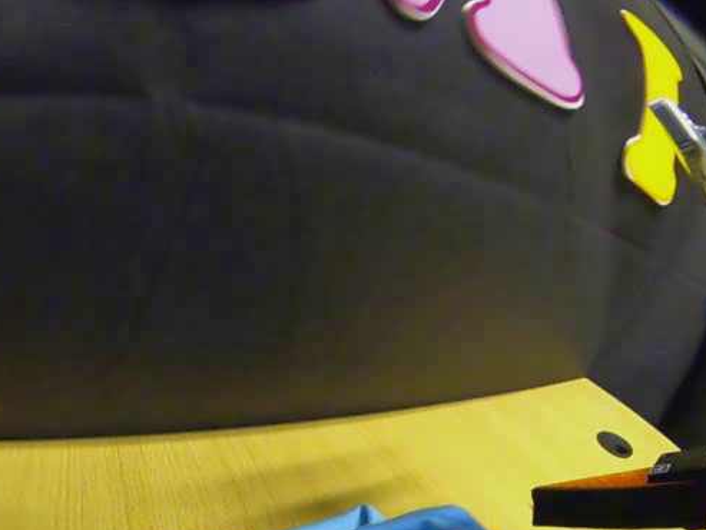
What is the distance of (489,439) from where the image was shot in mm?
382

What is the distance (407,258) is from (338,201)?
0.066 meters

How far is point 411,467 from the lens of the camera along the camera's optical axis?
0.317 meters

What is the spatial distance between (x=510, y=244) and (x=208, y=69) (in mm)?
237

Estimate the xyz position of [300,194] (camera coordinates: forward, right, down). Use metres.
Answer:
(0.216, -0.023, -0.038)

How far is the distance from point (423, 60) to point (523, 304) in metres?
0.239

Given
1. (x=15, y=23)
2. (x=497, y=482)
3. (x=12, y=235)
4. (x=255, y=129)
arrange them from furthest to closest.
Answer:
(x=497, y=482) > (x=255, y=129) > (x=12, y=235) > (x=15, y=23)

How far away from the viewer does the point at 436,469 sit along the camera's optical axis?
0.324 m

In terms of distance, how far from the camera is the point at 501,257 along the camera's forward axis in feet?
1.067

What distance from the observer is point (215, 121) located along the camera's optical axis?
0.587 ft

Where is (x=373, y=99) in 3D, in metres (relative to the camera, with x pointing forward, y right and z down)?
(0.216, 0.018, -0.091)

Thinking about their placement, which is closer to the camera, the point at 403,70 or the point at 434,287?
the point at 403,70

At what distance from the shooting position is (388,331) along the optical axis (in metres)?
0.305

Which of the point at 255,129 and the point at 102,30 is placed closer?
the point at 102,30

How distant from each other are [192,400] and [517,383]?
36.3cm

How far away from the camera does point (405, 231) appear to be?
0.263 m

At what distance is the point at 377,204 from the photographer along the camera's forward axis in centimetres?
24.3

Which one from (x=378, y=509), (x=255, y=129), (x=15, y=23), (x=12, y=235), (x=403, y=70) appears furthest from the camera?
(x=378, y=509)

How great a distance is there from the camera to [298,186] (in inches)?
8.42

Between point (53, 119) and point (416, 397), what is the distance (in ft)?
1.141

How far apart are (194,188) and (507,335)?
1.022ft

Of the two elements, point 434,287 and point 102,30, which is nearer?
point 102,30

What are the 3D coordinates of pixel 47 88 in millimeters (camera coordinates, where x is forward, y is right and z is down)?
(135, -101, -84)
